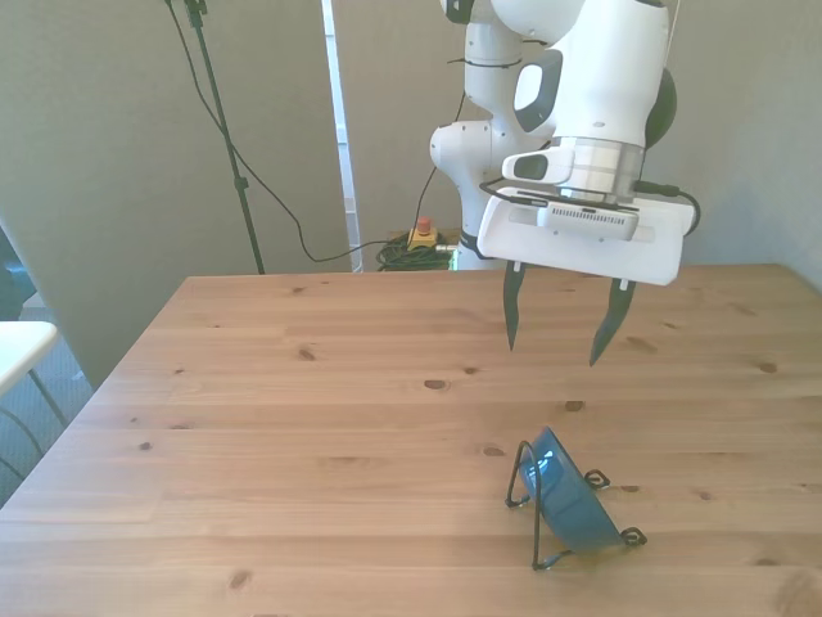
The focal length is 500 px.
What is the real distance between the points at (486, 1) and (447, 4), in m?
0.063
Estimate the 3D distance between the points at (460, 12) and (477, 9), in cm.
2.7
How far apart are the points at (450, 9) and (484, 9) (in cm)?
5.6
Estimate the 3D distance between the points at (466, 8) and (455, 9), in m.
0.019
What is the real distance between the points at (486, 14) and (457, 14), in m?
0.046
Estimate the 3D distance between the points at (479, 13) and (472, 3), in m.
0.025
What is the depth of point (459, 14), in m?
0.825
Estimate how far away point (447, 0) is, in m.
0.811
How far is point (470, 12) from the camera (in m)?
0.817
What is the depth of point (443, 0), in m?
0.824
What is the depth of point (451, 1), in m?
0.807
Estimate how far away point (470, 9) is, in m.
0.812
